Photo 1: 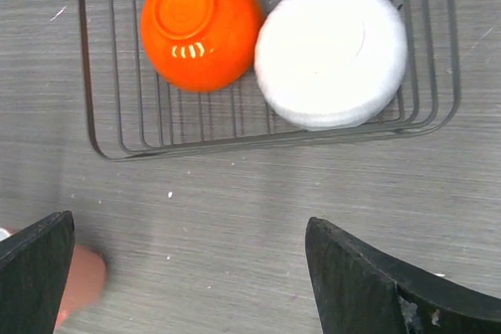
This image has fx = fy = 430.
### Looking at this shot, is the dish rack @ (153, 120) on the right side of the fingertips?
no

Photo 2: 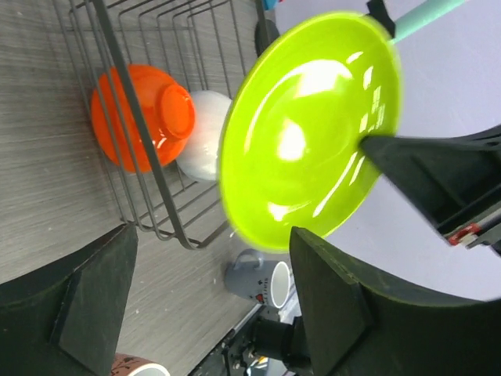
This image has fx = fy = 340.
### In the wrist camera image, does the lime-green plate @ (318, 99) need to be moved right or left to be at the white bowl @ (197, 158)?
left

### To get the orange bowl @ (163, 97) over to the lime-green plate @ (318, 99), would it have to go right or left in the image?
right

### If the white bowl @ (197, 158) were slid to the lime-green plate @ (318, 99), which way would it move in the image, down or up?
up

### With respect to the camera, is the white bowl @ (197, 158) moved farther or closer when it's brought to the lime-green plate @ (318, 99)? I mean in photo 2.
closer

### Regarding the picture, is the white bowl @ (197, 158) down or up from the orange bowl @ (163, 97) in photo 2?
down

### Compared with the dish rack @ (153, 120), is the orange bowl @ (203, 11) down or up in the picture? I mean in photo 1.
up

